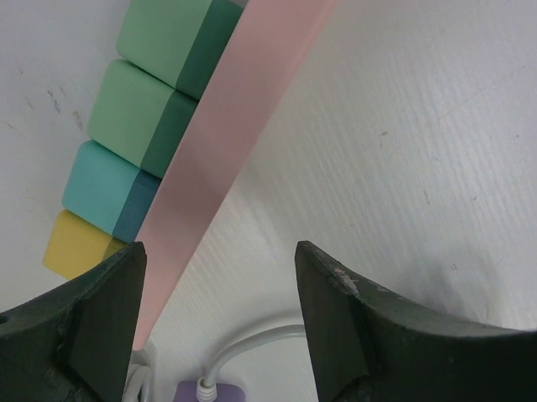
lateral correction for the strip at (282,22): Right.
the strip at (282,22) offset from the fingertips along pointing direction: 44 millimetres.
